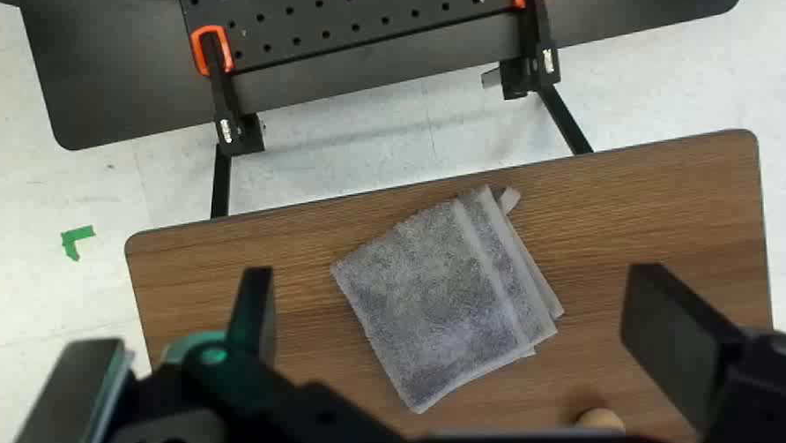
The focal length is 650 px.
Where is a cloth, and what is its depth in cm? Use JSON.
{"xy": [443, 283], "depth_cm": 64.6}
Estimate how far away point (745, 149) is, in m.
0.618
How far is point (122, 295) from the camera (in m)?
1.420
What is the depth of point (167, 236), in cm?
65.0
